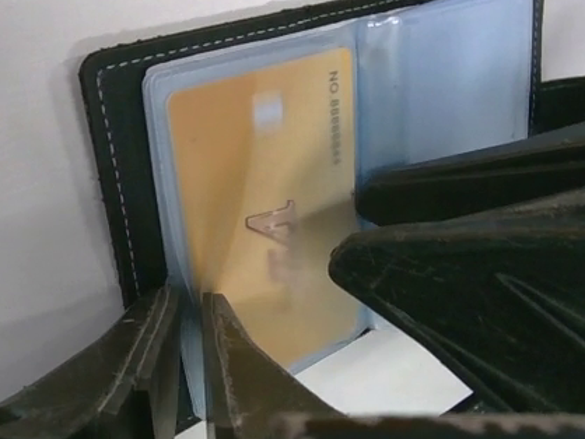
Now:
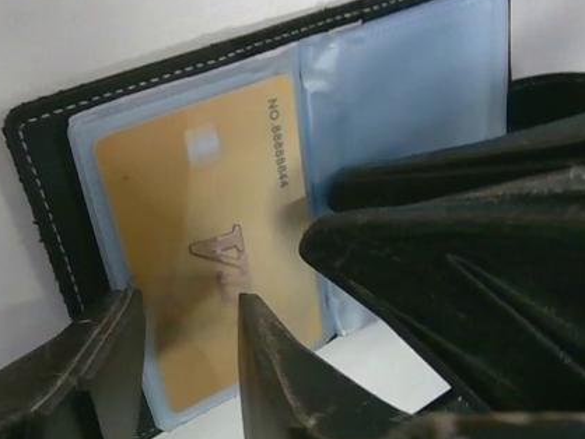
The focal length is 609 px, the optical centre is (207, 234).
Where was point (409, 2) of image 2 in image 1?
out of view
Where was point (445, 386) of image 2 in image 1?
[457, 389]
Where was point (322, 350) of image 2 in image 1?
[353, 344]
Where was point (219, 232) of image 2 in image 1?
[274, 206]
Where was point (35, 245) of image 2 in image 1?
[100, 199]
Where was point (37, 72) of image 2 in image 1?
[122, 14]
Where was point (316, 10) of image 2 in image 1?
out of view
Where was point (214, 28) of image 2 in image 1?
out of view
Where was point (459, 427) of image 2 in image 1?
on the gripper
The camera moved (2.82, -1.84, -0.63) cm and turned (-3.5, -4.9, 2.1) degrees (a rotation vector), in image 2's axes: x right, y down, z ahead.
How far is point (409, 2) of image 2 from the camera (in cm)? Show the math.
Same point in image 1: out of view, so can't triangulate
Depth by eye ~ 17.0 cm
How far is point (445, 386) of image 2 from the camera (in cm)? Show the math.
Same point in image 1: (457, 389)
Lens distortion: small
Corrected for the turn = (457, 389) rotated by (3.5, 4.9, -2.1) degrees = (521, 345)
Shift in x = 521 - 445 = 76 px
Pixels from centre = 521 - 207 = 314 px
Depth = (focal length * move right - pixels from centre * move ahead) / shift = (609 * 2.82 - 314 * (-0.63)) / 76 = (1717.38 - (-197.82)) / 76 = 1915.2 / 76 = 25.2 cm
